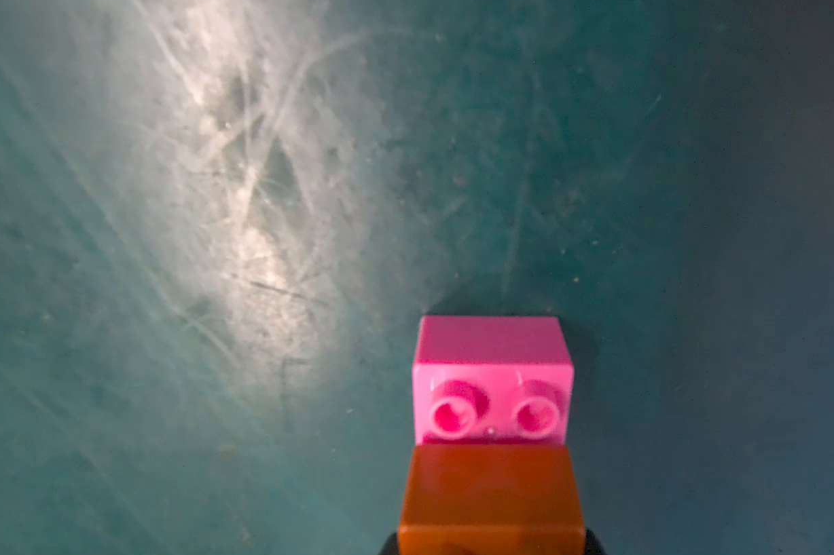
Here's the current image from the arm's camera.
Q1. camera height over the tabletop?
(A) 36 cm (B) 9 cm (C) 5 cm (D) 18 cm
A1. B

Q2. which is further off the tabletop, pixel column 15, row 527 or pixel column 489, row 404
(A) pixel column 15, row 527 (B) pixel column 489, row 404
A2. B

